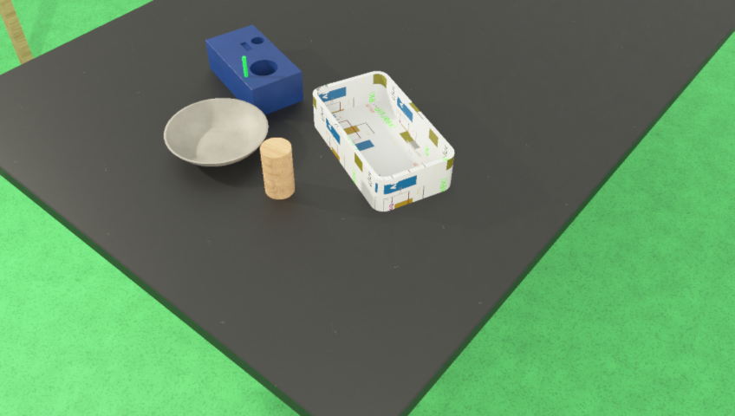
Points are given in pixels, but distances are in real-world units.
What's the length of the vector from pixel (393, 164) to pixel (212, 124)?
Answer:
~0.309 metres
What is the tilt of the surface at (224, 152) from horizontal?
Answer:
~0 deg
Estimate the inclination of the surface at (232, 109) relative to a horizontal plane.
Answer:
~48 deg
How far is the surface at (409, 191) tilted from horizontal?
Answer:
~90 deg
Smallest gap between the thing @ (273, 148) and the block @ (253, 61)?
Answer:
~0.155 metres
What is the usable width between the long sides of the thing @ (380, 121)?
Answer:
~0.121 metres
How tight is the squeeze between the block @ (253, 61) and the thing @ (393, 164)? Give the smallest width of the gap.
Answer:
~0.058 metres
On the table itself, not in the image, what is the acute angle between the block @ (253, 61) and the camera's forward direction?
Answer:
~35 deg
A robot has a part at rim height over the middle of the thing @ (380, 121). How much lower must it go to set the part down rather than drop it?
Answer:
~0.056 metres
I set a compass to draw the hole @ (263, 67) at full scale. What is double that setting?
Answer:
~0.047 metres
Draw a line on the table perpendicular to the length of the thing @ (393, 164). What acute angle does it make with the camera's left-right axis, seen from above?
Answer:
~27 deg
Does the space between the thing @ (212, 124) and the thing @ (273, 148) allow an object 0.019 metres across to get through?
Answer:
yes
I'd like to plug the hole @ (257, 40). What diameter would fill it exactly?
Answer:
~0.023 metres
